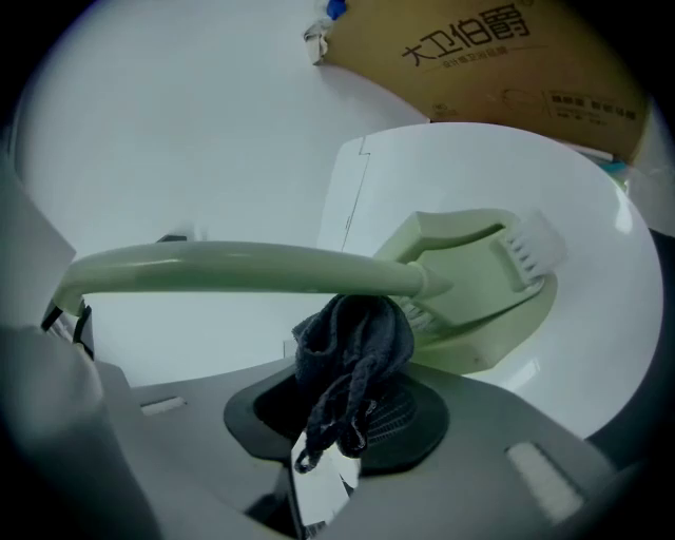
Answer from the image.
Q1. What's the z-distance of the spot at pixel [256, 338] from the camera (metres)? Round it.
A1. Estimated at 0.89 metres.

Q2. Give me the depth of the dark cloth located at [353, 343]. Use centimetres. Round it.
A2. 8 centimetres, roughly.

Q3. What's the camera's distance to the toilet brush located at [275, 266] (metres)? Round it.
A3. Roughly 0.05 metres.

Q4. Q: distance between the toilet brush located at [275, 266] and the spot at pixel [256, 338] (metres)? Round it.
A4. 1.05 metres

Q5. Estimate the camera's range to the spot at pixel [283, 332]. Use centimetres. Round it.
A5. About 94 centimetres.

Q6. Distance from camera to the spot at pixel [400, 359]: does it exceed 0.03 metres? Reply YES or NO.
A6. YES

